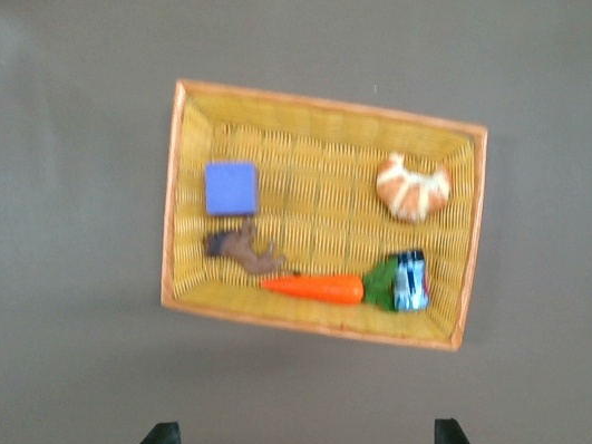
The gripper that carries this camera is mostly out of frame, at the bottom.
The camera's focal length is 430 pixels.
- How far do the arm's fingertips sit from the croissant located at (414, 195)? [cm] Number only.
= 43.7
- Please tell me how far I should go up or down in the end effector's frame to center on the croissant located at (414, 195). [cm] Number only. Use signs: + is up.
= 10.8
